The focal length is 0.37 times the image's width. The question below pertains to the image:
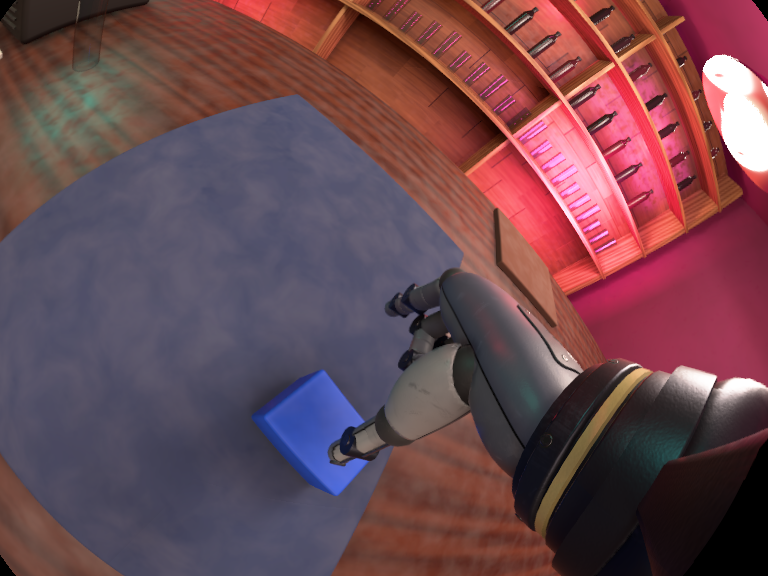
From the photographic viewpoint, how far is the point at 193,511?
0.419 feet

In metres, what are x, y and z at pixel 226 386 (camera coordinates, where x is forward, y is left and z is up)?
(0.192, 0.126, -0.079)

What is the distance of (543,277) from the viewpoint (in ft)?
2.661

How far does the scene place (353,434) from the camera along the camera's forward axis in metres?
0.132

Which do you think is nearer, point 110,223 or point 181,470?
point 181,470

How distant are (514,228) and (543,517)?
88.8 centimetres

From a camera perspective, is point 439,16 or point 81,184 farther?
point 439,16

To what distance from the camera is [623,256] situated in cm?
188.2

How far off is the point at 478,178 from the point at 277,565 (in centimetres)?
244.1

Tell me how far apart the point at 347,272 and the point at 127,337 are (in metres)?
0.236

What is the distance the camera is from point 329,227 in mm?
331

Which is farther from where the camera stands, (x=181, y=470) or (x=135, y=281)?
(x=135, y=281)

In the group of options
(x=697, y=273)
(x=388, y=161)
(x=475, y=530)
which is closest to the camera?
(x=475, y=530)

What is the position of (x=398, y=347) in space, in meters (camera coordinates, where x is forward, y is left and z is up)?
(0.319, -0.017, -0.068)

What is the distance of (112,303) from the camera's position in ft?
0.497

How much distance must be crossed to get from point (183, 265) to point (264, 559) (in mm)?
261

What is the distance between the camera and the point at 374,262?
1.157ft

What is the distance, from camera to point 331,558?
16.6cm

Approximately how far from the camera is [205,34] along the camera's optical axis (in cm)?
37.1

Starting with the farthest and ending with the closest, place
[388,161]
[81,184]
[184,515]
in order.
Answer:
[388,161] > [81,184] > [184,515]

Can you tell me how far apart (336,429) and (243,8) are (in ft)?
9.614

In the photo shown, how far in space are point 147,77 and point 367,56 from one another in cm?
192.6

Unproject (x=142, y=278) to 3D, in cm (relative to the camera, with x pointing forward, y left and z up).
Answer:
(17.6, 20.3, 0.8)
